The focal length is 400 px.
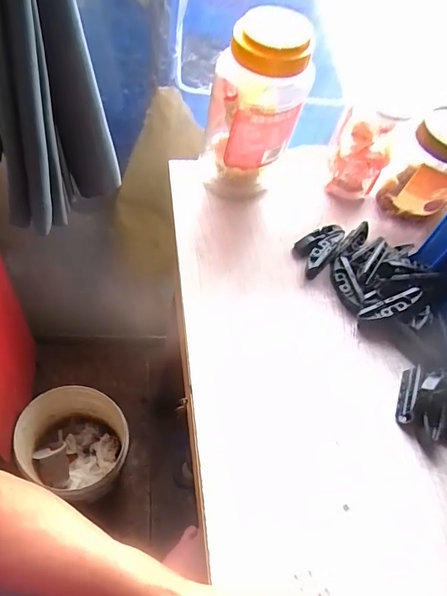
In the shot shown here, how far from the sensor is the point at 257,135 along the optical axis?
0.564 meters

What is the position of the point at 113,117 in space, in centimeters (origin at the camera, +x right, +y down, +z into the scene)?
(-21.7, -30.2, 80.9)

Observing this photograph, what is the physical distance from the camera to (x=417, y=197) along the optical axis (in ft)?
2.033

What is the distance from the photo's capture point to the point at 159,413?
1155 mm

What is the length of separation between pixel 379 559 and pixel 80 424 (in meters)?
0.873

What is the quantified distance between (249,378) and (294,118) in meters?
0.315

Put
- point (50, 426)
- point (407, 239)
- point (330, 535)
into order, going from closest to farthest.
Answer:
point (330, 535)
point (407, 239)
point (50, 426)

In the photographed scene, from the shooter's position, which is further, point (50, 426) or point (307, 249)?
point (50, 426)

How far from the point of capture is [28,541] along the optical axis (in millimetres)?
265

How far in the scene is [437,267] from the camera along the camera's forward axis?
540 mm

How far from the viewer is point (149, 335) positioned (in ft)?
4.045

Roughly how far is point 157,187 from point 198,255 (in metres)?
0.552

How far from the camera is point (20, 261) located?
1.189 meters

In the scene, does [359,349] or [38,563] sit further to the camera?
[359,349]

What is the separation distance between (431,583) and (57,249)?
3.827 ft

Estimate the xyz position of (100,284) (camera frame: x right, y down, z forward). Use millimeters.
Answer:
(-391, -20, 1221)

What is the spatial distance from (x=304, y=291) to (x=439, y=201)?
23.8cm

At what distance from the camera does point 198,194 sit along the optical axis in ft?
1.980

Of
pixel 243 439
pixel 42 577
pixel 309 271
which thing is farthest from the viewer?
pixel 309 271

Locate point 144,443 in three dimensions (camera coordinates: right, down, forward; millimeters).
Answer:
(-242, 441, 1090)

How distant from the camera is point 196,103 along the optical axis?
108.4 cm

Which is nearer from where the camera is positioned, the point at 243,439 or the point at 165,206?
the point at 243,439

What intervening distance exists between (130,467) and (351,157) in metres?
0.890
